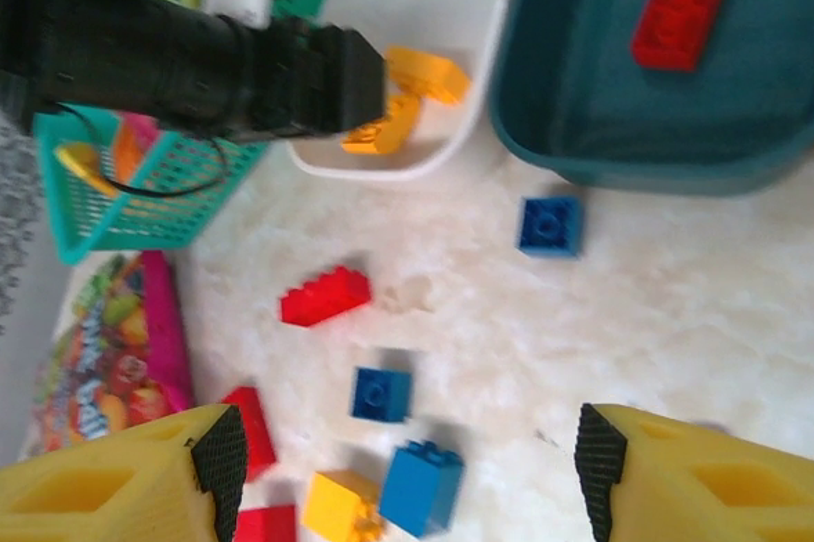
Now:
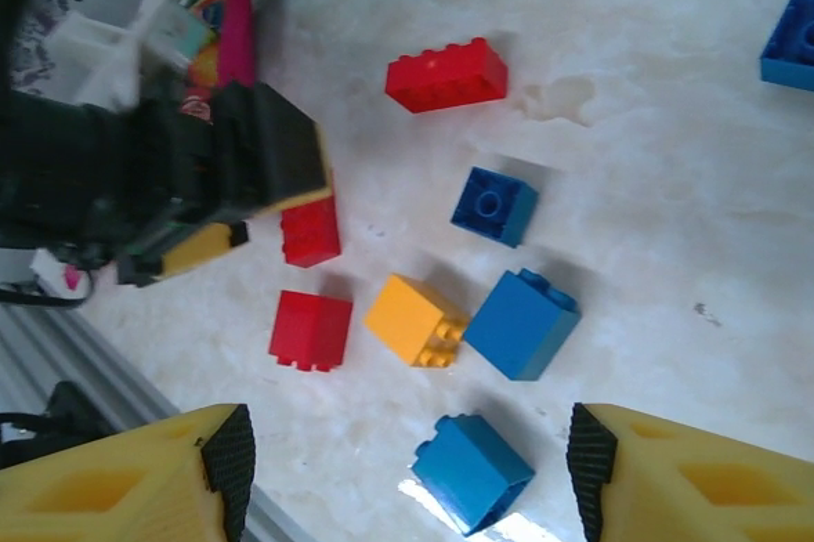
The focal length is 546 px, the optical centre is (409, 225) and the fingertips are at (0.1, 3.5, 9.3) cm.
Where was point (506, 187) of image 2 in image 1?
[384, 377]
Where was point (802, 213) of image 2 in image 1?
[582, 345]
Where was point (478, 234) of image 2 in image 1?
[373, 421]
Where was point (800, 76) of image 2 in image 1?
[546, 253]
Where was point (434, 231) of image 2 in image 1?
[345, 423]
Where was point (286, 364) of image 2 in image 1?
out of view
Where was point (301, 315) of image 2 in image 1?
[254, 532]
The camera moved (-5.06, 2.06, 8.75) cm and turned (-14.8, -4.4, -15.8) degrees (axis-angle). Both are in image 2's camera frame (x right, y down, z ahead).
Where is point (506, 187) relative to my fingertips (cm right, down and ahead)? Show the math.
Same point in image 1: (384, 377)
Lens distortion: small
With the camera's turn undone = (384, 377) rotated by (14.8, 4.4, 15.8) degrees = (406, 227)
Shift in x = 406 − 506 = -100 px
Pixels from centre = 406 − 409 = -3 px
Depth = (focal length × move right − pixels from centre × move ahead) / shift = (546 × (-5.06) − (-3) × 8.75) / (-100) = (-2762.76 − (-26.25)) / (-100) = -2736.51 / (-100) = 27.4 cm
Right of the camera = (x − centre x) × depth / focal length = (506 − 409) × 27.4 / 546 = 4.9 cm
Down from the camera = (y − centre y) × depth / focal length = (187 − 225) × 27.4 / 546 = -1.9 cm
From the fingertips = (right, down, depth) − fingertips = (4.9, -1.9, 27.4) − (0.1, 3.5, 9.3) = (4.8, -5.4, 18.1) cm
Between the fingers? no
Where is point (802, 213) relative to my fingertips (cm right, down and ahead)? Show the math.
Same point in image 1: (582, 345)
Lens distortion: small
With the camera's turn undone = (582, 345) rotated by (14.8, 4.4, 15.8) degrees = (602, 253)
Shift in x = 602 − 802 = -200 px
Pixels from centre = 602 − 409 = 193 px
Depth = (focal length × move right − pixels from centre × move ahead) / shift = (546 × (-5.06) − 193 × 8.75) / (-200) = (-2762.76 − 1688.75) / (-200) = -4451.51 / (-200) = 22.3 cm
Right of the camera ≈ 16.3 cm
Down from the camera ≈ -0.5 cm
From the fingertips = (right, down, depth) − fingertips = (16.3, -0.5, 22.3) − (0.1, 3.5, 9.3) = (16.2, -4.0, 13.0) cm
Between the fingers? no
